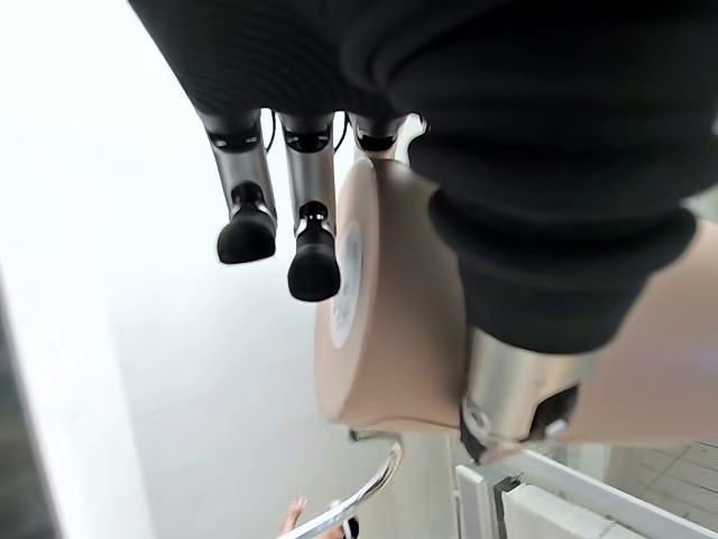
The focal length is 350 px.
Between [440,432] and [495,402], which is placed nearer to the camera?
[495,402]

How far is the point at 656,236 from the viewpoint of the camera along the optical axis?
0.186ft

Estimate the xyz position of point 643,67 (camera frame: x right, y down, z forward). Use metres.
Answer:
(0.034, -0.028, 0.042)

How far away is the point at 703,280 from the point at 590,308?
86mm

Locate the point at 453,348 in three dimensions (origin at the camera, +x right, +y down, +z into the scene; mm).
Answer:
(29, 20, 116)

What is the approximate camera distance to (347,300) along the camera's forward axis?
128mm

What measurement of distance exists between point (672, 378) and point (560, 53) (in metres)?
0.12

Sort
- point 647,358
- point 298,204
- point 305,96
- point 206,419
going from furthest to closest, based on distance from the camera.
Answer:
1. point 206,419
2. point 298,204
3. point 647,358
4. point 305,96

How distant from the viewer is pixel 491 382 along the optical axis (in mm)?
88

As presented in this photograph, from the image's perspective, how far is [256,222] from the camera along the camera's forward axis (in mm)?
130

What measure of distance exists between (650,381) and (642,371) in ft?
0.05

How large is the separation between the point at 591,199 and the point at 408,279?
6.5 centimetres

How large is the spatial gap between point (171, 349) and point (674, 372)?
109.9 cm

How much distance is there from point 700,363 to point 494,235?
10.2 cm

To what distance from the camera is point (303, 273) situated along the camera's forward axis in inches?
4.70

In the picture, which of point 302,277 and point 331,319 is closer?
point 302,277

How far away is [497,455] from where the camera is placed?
10.8 centimetres

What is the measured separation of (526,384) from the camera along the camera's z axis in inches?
3.28

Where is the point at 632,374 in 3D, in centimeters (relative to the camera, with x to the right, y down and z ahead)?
(8.4, 2.7, 10.9)

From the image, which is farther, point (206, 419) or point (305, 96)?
point (206, 419)

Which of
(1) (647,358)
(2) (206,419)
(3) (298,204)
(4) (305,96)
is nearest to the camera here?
(4) (305,96)

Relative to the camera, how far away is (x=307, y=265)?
0.12 metres

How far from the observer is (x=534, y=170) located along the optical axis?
4.9 cm
